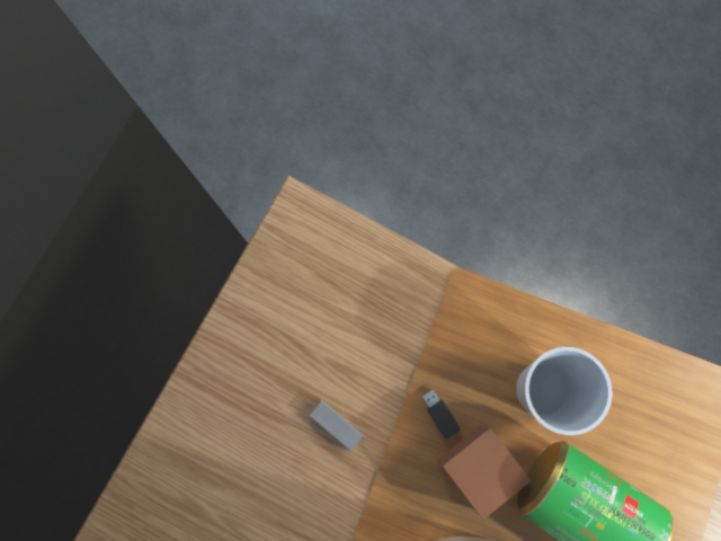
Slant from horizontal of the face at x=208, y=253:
90°
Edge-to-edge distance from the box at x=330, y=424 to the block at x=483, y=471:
7.1 centimetres
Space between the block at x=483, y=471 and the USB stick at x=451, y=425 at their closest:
0.8 centimetres
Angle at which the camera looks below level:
81°
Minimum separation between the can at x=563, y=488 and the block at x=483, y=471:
0.6 centimetres
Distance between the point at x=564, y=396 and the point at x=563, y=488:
10.4 centimetres
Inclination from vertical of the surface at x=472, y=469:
90°
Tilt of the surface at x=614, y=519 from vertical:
85°
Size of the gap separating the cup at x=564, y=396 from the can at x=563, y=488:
1.4 centimetres
